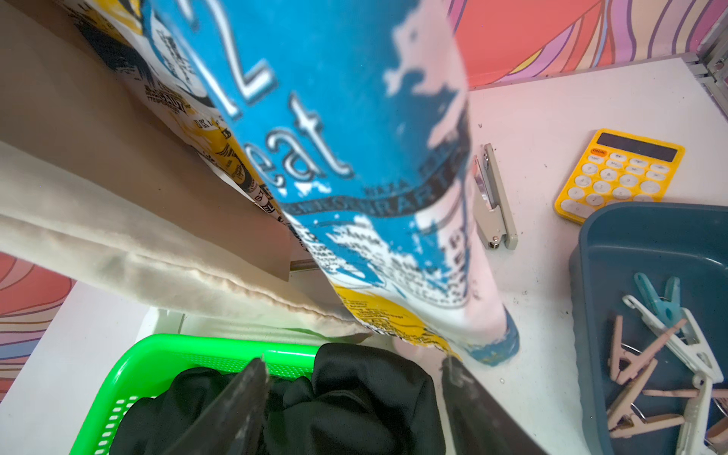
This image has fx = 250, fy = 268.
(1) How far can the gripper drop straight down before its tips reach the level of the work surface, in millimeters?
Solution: 242 millimetres.
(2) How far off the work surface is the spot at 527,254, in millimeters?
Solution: 0 millimetres.
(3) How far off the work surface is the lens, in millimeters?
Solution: 345 millimetres.
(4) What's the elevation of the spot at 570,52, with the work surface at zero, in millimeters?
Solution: 16 millimetres.
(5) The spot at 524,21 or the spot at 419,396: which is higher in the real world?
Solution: The spot at 419,396.
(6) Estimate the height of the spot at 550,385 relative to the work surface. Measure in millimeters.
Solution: 0 millimetres.
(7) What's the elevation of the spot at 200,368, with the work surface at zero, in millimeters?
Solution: 37 millimetres.
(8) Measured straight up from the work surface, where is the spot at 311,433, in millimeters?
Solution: 129 millimetres.
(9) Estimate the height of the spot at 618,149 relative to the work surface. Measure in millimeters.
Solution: 17 millimetres.
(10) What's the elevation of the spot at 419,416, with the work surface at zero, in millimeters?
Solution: 100 millimetres.
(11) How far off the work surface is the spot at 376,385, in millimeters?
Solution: 108 millimetres.
